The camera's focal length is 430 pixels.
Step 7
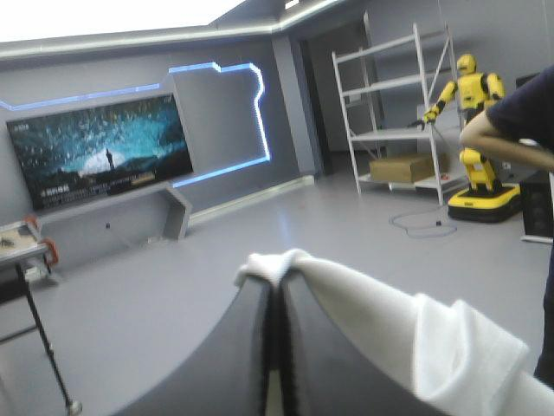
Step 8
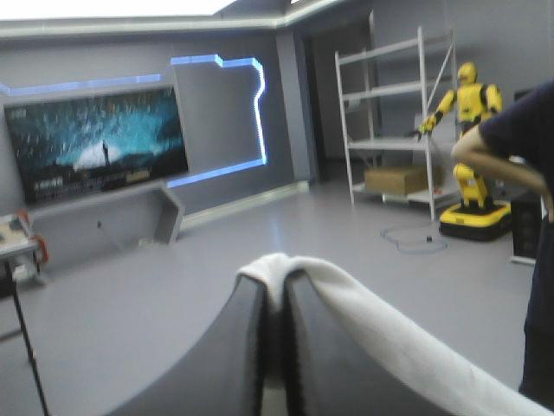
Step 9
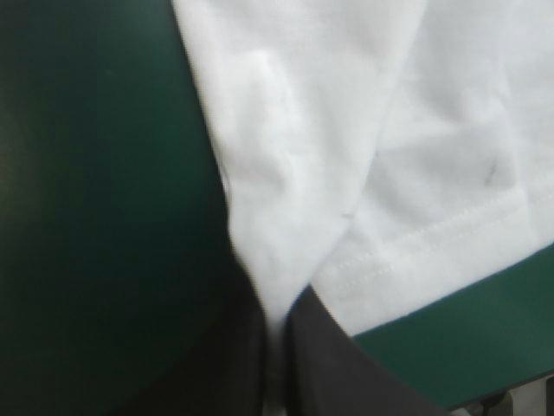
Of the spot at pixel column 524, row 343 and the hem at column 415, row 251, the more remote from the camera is the spot at pixel column 524, row 343.
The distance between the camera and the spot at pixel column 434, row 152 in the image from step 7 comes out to 391 cm.
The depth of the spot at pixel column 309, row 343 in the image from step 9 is 8 cm.
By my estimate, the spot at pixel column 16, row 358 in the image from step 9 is 11 cm from the camera.
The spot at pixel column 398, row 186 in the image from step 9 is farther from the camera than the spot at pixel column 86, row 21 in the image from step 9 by 3 cm.
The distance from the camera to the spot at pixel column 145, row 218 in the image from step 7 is 448 cm.
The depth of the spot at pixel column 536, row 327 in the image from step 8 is 110 cm.
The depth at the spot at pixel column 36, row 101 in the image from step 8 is 383 cm.
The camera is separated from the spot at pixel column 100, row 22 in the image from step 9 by 10 cm.
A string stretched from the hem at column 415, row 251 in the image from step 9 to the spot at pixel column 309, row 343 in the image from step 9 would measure 7 cm.
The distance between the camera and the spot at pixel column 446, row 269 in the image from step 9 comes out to 14 cm.
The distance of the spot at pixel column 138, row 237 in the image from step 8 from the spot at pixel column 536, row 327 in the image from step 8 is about 397 cm.
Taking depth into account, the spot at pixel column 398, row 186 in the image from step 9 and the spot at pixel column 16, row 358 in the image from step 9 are 11 cm apart.
